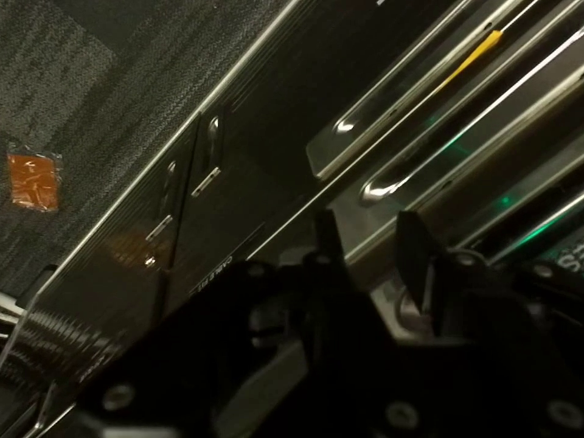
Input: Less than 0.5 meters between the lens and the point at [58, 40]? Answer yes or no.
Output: No.
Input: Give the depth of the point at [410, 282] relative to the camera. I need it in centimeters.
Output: 15.6 centimeters from the camera.
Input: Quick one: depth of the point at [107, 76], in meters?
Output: 1.003 meters.
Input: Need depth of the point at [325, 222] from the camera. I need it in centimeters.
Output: I'd say 15.7 centimeters.
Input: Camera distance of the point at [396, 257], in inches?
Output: 6.9 inches or so.
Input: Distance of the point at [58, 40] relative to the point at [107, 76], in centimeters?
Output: It comes to 11.6 centimeters.
